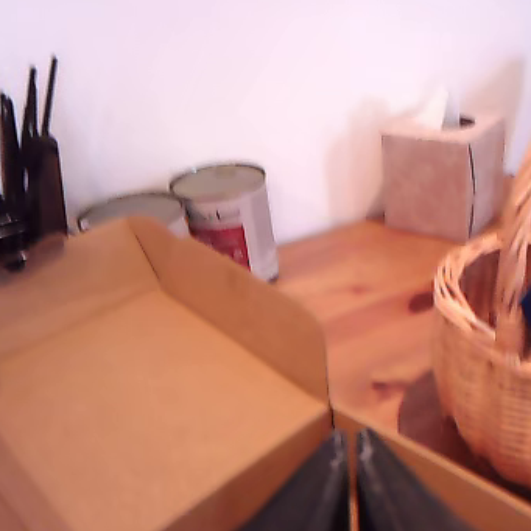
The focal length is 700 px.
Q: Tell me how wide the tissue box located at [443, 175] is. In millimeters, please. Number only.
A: 134
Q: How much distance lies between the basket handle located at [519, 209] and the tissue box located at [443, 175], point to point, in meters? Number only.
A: 0.394
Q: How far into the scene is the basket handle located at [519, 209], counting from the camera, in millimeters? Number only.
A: 397
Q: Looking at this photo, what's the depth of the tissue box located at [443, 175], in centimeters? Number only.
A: 78.0
